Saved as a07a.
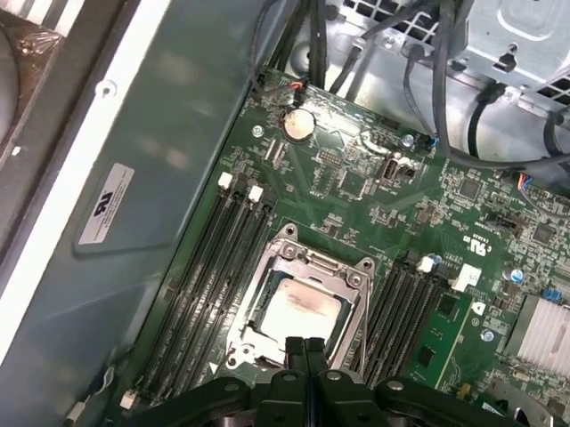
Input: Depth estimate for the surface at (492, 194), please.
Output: 237 millimeters
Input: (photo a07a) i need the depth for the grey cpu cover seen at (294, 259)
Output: 226 millimeters
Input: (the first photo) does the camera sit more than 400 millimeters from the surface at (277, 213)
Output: no
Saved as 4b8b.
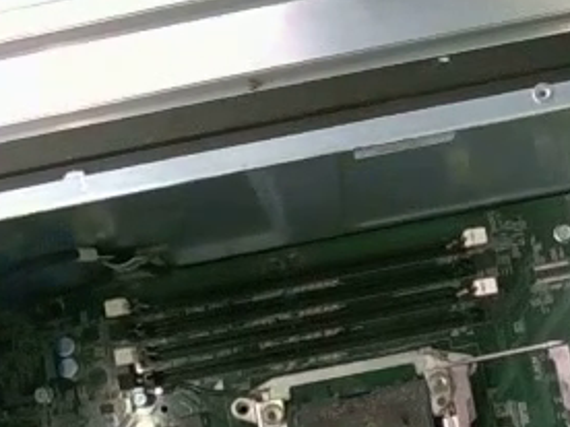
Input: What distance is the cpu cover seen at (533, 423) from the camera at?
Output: 325 millimeters
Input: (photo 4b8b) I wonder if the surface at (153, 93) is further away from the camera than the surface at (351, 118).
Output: yes
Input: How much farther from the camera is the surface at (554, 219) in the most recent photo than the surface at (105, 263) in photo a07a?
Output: 200 millimeters
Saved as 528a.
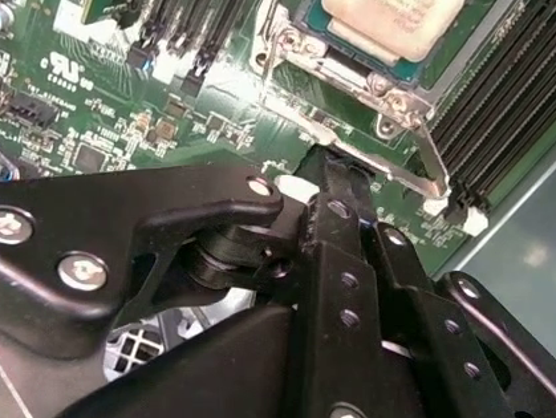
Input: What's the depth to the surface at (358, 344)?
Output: 78 millimeters
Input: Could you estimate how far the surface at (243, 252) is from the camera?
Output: 110 millimeters
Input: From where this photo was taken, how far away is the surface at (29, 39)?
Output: 197 millimeters
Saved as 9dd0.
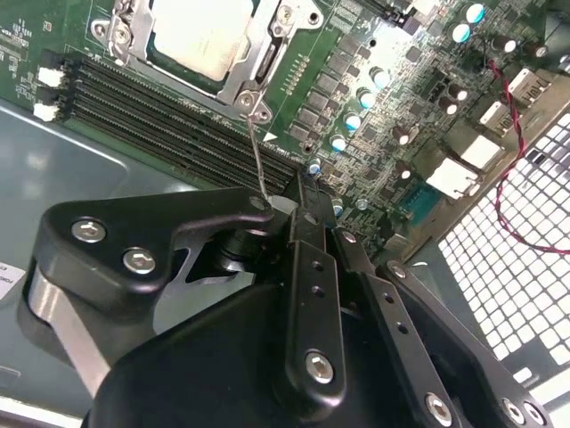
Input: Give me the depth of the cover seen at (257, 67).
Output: 182 millimeters
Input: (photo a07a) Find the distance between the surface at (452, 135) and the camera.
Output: 252 millimeters
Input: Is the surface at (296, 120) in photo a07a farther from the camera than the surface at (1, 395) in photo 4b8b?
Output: no
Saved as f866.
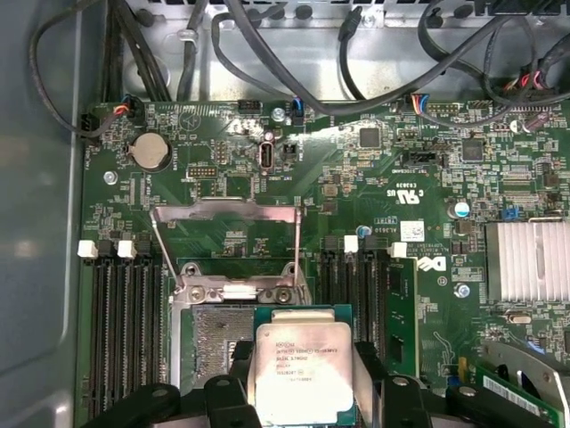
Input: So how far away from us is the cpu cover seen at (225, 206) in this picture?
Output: 195 millimeters
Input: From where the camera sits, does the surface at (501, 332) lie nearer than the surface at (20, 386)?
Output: no
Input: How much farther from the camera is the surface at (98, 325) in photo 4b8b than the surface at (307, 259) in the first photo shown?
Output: 118 millimeters
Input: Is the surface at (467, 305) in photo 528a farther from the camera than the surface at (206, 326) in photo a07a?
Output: no
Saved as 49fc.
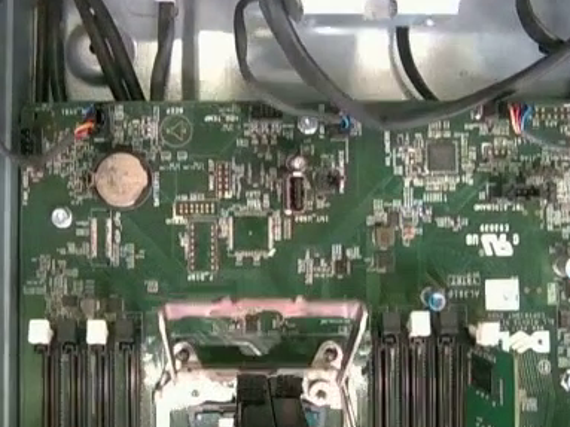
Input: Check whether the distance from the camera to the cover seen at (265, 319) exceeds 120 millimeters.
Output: yes
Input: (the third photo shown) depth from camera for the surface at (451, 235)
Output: 236 millimeters
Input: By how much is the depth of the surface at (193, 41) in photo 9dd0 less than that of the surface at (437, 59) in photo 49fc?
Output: 70 millimeters
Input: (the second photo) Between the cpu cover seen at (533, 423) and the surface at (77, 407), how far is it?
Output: 190 millimeters
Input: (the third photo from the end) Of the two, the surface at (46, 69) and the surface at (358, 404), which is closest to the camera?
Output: the surface at (358, 404)
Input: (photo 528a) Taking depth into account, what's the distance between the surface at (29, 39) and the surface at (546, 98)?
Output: 196 millimeters
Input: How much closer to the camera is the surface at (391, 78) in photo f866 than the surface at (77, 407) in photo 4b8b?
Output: 125 millimeters
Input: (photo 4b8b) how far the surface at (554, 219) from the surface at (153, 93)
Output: 188 millimeters
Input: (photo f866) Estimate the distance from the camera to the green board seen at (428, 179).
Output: 197 millimeters
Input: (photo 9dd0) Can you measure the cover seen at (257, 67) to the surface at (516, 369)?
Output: 175 millimeters
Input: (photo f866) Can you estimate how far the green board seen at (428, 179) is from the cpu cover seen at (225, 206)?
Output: 114 millimeters
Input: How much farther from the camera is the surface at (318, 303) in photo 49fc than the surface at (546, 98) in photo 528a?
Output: 33 millimeters
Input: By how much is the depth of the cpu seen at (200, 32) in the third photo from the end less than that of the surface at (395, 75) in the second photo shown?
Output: 33 millimeters
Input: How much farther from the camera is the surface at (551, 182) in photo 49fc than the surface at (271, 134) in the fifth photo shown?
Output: 47 millimeters
